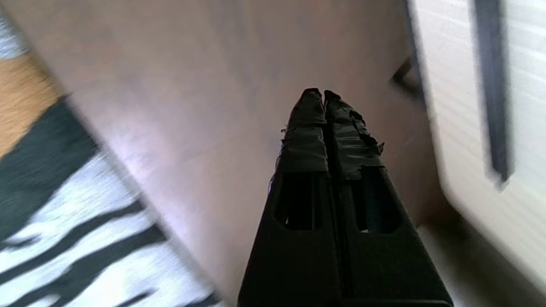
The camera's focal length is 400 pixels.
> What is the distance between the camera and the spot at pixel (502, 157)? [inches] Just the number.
14.6
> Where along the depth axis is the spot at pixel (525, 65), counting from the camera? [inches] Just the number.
11.6
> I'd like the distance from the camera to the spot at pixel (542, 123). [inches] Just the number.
12.1
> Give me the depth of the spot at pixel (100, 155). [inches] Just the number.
22.8
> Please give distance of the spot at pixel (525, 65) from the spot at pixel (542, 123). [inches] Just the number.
2.0
